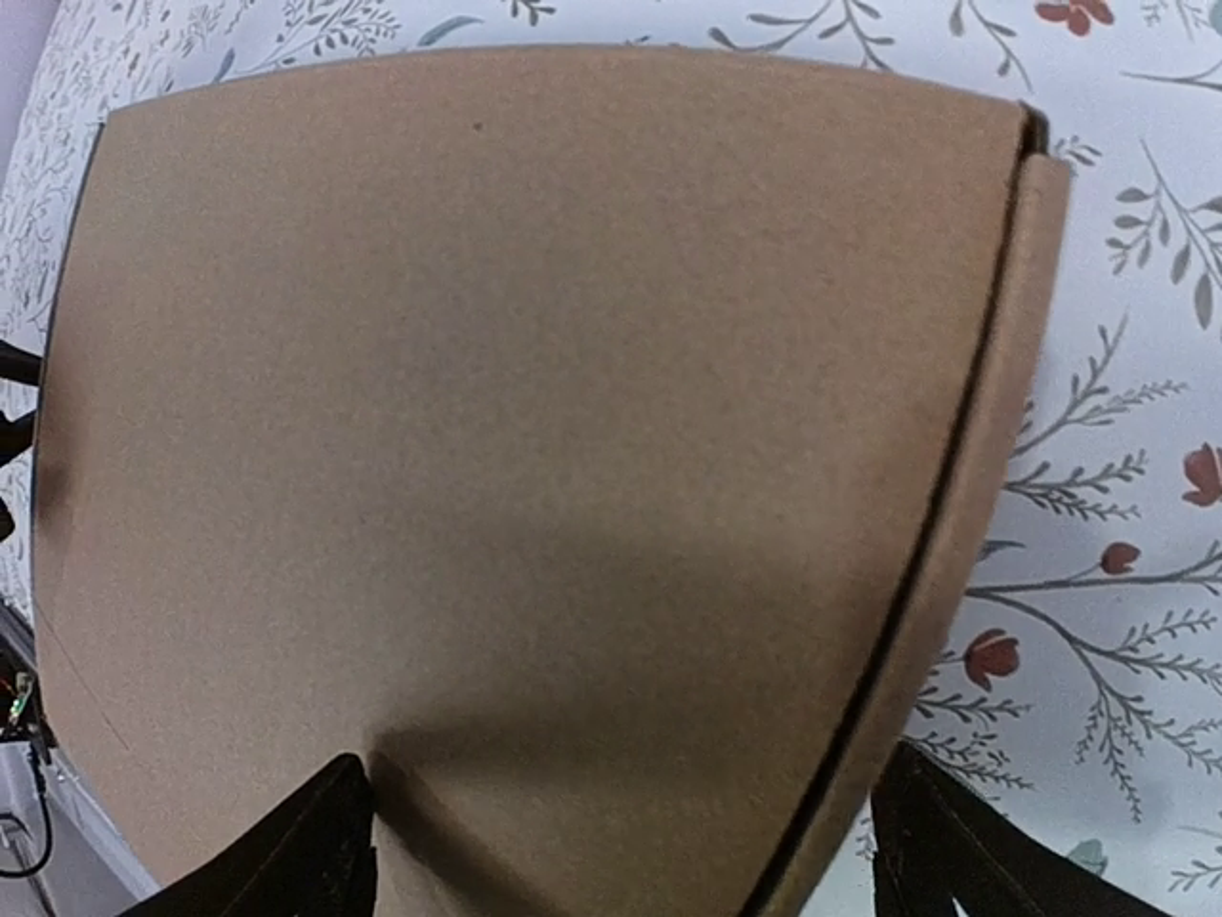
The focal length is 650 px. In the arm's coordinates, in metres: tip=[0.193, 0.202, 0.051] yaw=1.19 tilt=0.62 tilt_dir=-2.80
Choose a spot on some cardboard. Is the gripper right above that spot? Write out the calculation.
Cardboard: pixel (527, 428)
Going straight down, the gripper lands at: (621, 790)
Offset right in the image ~ -0.006 m
Offset up in the image ~ 0.057 m
Image right, in the arm's axes = (cos(yaw), sin(yaw)) = (cos(1.19), sin(1.19)) = (0.372, 0.928)
Image up, in the arm's axes = (-sin(yaw), cos(yaw)) = (-0.928, 0.372)
Move = offset right * image right + offset up * image up = -0.006 * (0.372, 0.928) + 0.057 * (-0.928, 0.372) = (-0.055, 0.016) m
Goal = tip + move = (0.193, 0.202) + (-0.055, 0.016) = (0.138, 0.218) m
Distance to move = sqrt((-0.055)**2 + 0.016**2) = 0.057 m
Lined up (within 0.02 m)? 0.057 >= 0.02, so no
